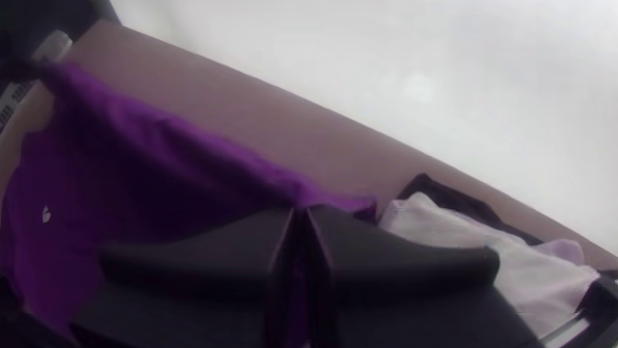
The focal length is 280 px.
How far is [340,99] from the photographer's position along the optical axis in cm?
46.1

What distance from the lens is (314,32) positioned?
36.9 centimetres

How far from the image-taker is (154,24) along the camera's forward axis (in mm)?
652

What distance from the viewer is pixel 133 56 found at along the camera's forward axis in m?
0.410

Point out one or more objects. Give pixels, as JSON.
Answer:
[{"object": "shirt", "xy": [155, 151]}]

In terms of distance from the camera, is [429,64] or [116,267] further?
[429,64]

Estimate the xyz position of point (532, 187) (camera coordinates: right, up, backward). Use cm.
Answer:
(35.3, -3.6, -34.0)

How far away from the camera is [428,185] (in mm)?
230

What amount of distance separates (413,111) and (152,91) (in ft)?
1.280

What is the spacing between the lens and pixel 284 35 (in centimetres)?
40.9

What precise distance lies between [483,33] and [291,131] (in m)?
0.235

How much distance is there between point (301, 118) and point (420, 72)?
0.167m

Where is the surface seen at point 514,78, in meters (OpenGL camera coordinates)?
(0.234, 0.097, -0.240)

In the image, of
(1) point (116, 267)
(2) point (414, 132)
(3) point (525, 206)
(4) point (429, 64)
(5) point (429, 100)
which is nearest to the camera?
(1) point (116, 267)

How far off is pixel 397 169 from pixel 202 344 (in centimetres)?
24.9

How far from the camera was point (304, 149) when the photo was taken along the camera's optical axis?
11.08 inches

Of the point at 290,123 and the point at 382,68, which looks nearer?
the point at 290,123

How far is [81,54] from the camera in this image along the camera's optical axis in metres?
0.478
